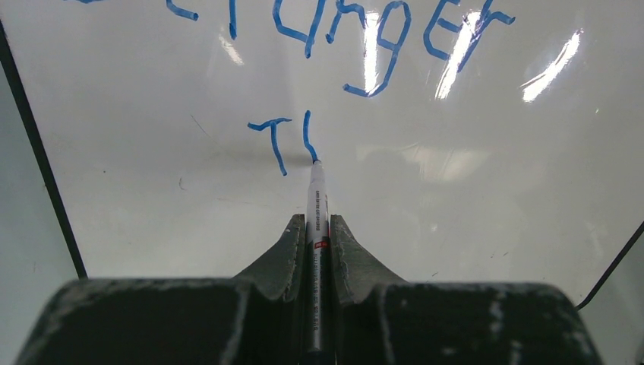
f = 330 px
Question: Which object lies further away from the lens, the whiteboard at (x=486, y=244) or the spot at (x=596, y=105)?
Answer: The whiteboard at (x=486, y=244)

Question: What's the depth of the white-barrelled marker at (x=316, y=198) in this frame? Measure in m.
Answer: 0.162 m

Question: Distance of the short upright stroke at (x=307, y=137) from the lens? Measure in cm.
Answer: 19.4 cm

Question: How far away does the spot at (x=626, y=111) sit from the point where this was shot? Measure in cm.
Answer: 20.3 cm

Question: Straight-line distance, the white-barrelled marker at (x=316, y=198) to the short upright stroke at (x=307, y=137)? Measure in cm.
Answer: 4.8 cm

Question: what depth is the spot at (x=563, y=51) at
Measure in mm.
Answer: 181 mm

